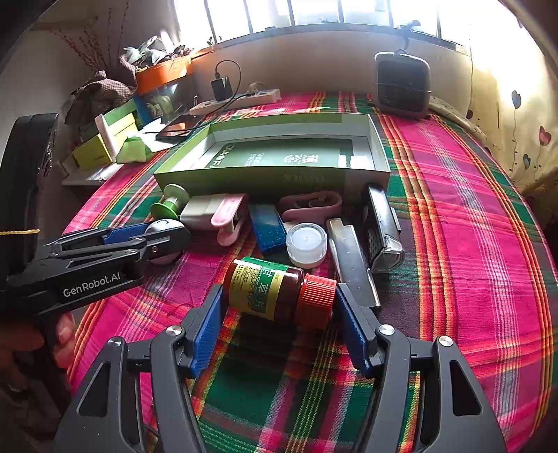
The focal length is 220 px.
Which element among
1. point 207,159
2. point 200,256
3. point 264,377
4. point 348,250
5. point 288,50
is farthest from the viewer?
point 288,50

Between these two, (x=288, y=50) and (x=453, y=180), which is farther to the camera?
(x=288, y=50)

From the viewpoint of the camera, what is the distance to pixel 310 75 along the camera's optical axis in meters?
0.490

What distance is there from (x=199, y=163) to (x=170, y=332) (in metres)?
0.255

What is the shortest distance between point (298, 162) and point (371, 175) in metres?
0.100

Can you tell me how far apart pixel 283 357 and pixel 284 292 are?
4.1cm

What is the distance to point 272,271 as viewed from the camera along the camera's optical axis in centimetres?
10.8

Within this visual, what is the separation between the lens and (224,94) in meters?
0.479

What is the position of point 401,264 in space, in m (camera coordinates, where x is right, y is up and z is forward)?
(0.079, -0.020, 0.121)

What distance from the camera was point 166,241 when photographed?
5.69 inches

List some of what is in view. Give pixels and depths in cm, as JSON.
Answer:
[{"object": "bottle", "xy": [279, 293], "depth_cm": 10.1}]

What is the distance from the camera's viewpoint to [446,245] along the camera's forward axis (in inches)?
5.17

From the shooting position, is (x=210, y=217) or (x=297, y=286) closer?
(x=297, y=286)

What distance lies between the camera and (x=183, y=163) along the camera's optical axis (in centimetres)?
25.5

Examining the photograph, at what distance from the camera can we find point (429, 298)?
11.0cm

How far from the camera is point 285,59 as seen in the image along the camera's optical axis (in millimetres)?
474

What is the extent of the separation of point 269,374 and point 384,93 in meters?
0.453

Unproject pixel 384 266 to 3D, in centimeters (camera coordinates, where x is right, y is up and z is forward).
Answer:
(6.8, -2.1, 12.3)
